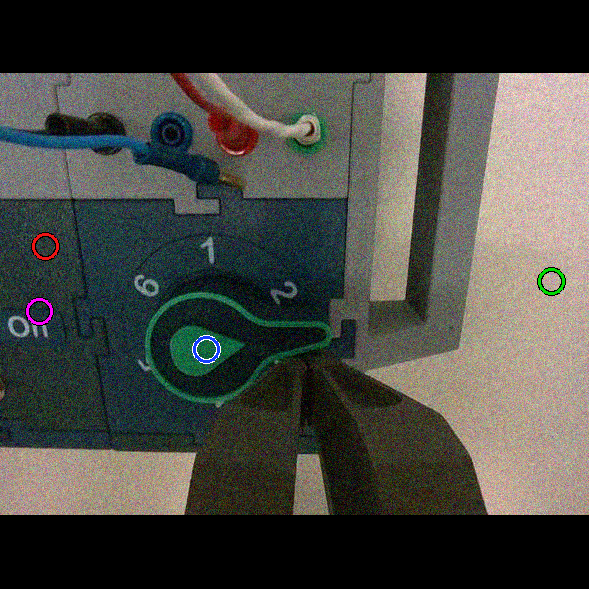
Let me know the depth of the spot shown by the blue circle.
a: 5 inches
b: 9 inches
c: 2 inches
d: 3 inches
a
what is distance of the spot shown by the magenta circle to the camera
6 inches.
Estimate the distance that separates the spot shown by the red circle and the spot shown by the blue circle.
3 inches.
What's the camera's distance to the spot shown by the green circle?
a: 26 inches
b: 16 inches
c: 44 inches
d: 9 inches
d
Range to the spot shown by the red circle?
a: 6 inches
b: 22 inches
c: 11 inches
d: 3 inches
a
